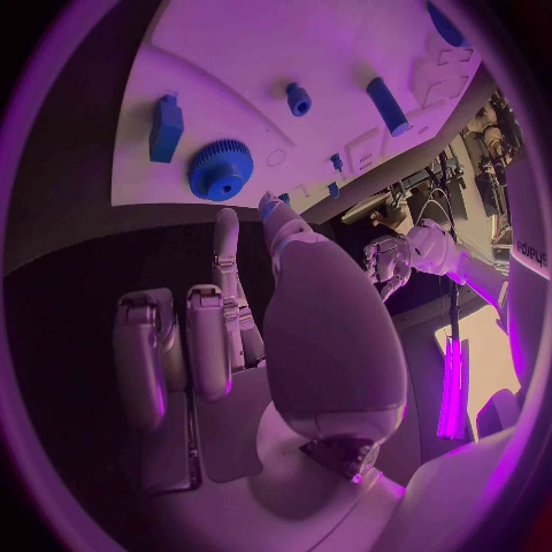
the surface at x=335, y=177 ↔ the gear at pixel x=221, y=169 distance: 23.6 cm
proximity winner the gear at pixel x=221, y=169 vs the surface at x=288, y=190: the gear at pixel x=221, y=169
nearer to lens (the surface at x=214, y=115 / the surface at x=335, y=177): the surface at x=214, y=115
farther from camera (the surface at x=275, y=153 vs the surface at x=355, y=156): the surface at x=355, y=156
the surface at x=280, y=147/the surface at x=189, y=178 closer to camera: the surface at x=189, y=178
